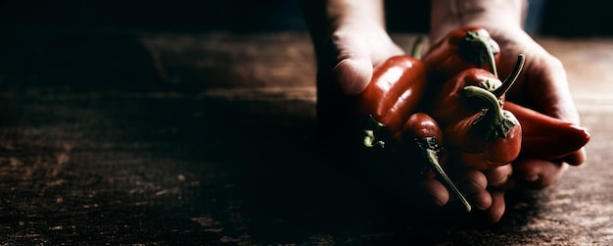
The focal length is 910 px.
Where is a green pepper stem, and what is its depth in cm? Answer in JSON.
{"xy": [444, 175], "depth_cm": 57.5}
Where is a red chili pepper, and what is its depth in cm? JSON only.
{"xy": [429, 147], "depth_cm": 58.3}
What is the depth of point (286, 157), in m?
0.715
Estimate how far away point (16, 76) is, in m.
0.832
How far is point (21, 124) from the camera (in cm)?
73.1
